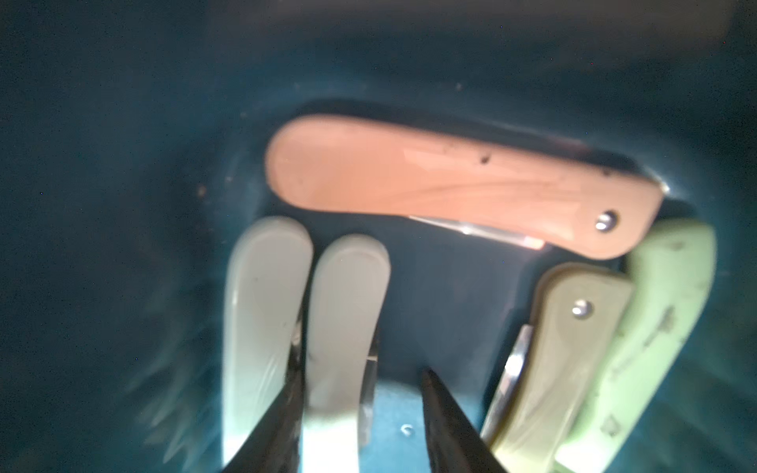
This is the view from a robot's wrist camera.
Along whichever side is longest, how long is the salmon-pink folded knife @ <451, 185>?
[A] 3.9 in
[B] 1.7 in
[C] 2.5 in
A
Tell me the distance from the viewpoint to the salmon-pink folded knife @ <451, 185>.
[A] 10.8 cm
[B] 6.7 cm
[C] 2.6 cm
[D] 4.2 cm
B
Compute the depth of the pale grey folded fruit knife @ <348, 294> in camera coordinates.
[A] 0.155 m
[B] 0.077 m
B
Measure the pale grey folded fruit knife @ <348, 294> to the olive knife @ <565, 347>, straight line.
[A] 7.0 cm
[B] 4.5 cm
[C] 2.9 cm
A
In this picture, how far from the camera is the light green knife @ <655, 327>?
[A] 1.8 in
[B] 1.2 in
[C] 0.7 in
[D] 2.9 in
D
